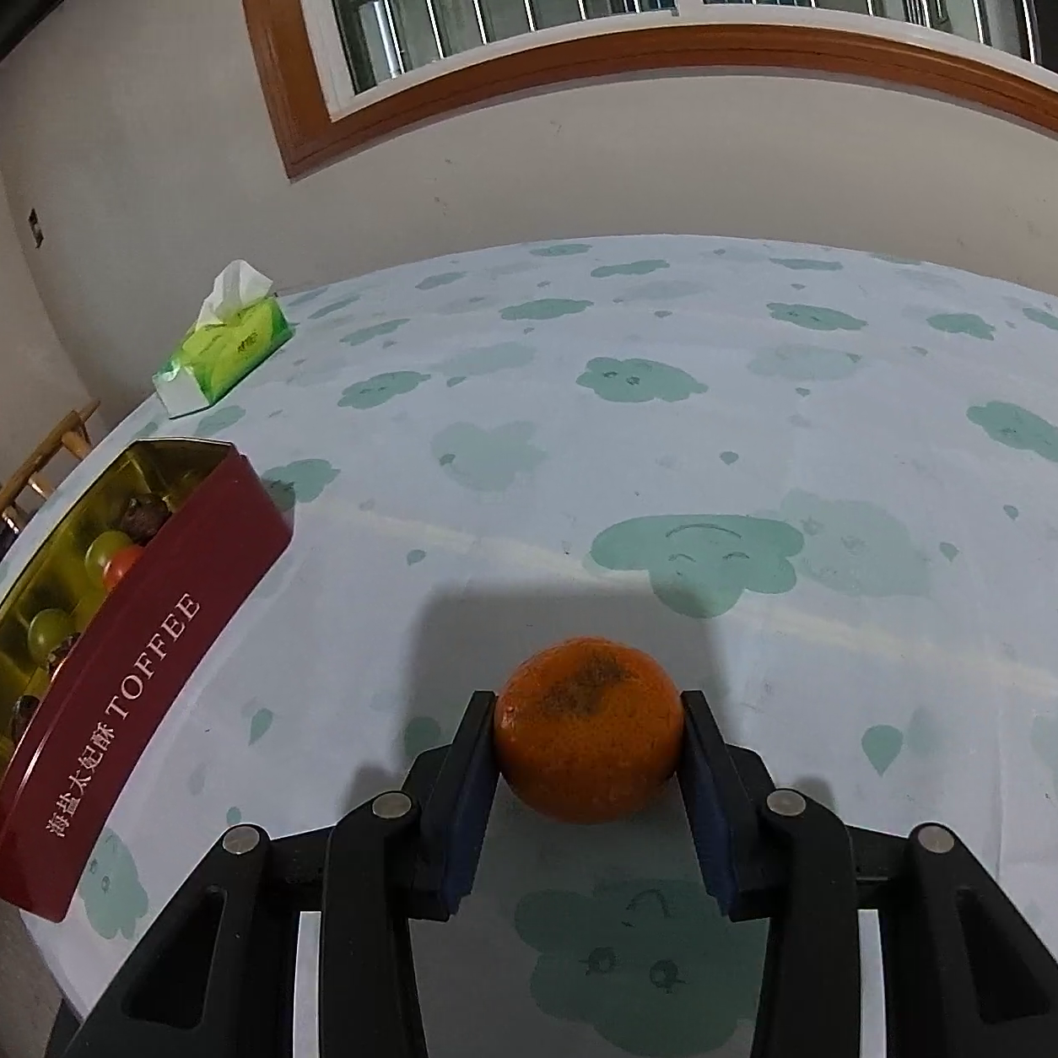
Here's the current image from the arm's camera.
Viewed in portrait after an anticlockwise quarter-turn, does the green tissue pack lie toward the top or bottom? Bottom
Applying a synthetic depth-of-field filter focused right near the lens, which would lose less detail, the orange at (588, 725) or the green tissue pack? The orange
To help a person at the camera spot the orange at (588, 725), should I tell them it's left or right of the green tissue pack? Right
